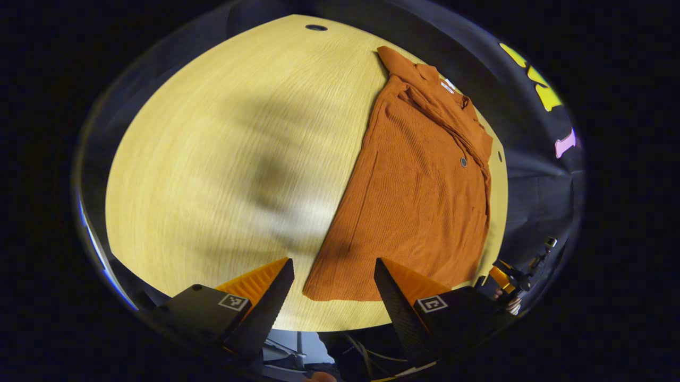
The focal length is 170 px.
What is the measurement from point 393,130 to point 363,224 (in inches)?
5.87

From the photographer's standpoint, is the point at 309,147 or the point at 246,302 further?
the point at 309,147

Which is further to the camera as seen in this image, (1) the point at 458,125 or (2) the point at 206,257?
(1) the point at 458,125

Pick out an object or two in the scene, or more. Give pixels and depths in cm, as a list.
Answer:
- garment (419,196): 21.8 cm

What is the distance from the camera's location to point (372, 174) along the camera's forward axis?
0.642ft

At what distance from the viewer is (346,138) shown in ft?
0.639

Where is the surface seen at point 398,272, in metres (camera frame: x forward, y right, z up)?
(0.113, 0.047, -0.069)

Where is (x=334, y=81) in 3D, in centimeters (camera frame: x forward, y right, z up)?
(19.5, -0.5, 18.6)

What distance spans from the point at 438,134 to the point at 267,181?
0.920 feet

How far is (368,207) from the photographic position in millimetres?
191

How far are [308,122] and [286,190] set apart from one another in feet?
0.306

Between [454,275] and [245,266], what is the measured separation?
0.398 metres

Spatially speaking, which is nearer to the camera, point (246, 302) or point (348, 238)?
point (246, 302)

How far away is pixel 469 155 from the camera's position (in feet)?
0.955

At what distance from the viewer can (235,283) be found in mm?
86

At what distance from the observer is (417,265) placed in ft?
0.689

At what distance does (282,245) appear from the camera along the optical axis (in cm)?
16.4

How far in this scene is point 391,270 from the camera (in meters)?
0.118
